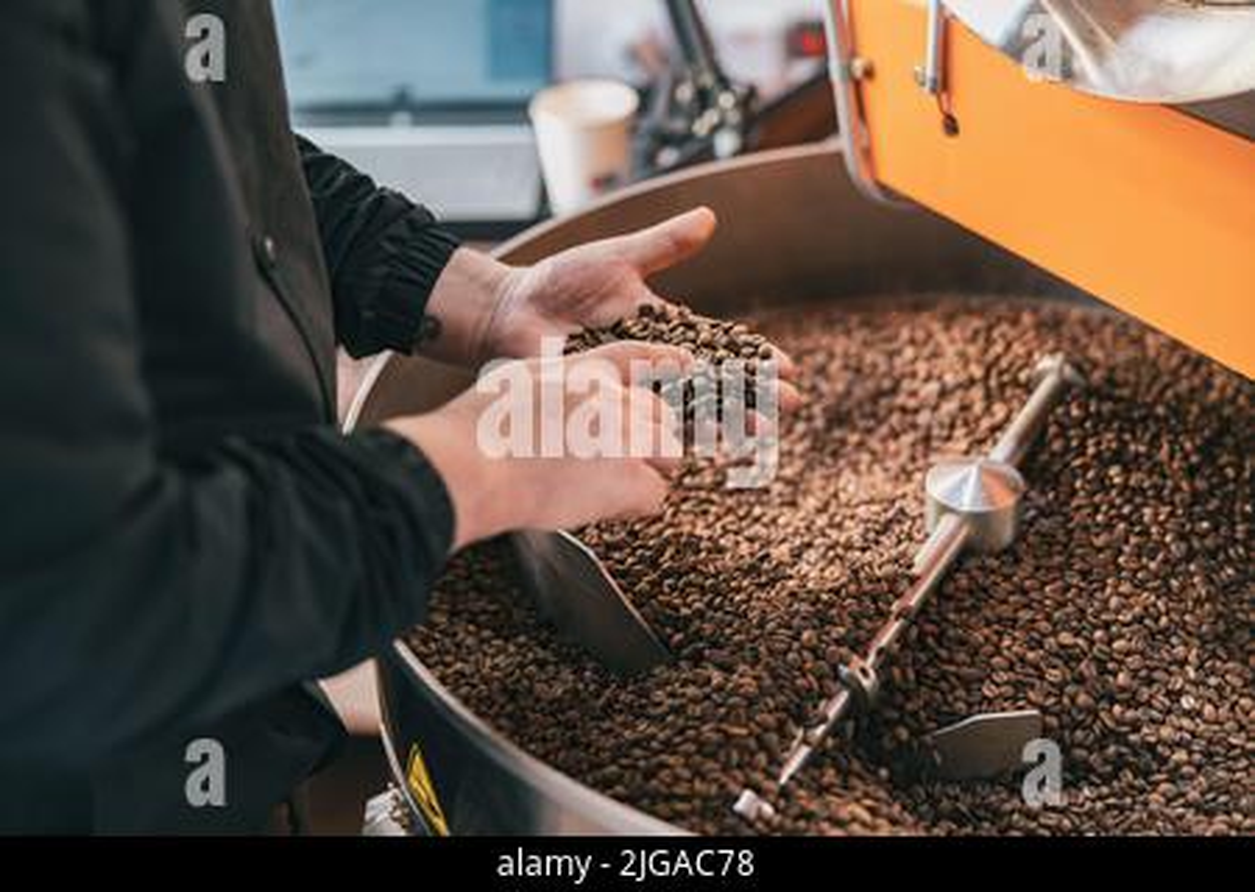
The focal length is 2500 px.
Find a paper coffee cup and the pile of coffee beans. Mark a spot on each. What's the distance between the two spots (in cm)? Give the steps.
Paper coffee cup: at (584, 140), depth ≈ 200.4 cm
Pile of coffee beans: at (701, 347), depth ≈ 143.7 cm
Offset across the image ≈ 20.3 cm
Depth offset = 200.4 - 143.7 = 56.7 cm
Straight-line distance = √(offset across the image² + depth offset²) = √(20.3² + 56.7²) = 60.2 cm
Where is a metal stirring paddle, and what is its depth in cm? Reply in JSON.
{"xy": [952, 533], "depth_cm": 150.7}
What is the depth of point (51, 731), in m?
1.12
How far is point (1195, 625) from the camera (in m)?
1.49
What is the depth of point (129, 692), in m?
1.11
